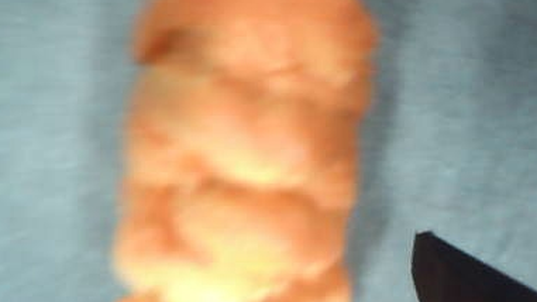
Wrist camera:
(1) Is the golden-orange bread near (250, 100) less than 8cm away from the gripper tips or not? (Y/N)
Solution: Y
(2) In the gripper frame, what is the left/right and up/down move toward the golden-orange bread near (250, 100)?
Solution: right: 1.4cm; up: 2.6cm
